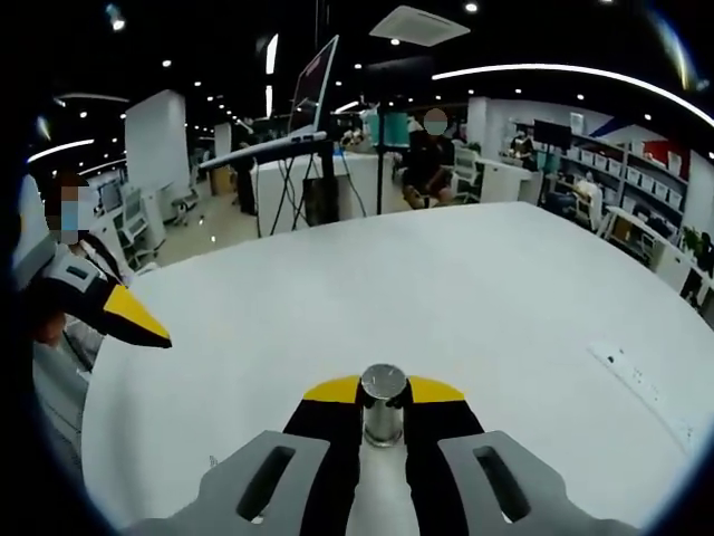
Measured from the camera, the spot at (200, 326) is 20.8 centimeters away.
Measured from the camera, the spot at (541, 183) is 269.3 centimeters away.
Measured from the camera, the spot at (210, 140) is 353.0 centimeters away.
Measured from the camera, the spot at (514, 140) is 339.0 centimeters away.
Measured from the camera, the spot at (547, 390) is 14.4 centimeters away.
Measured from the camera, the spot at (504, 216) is 55.1 centimeters away.
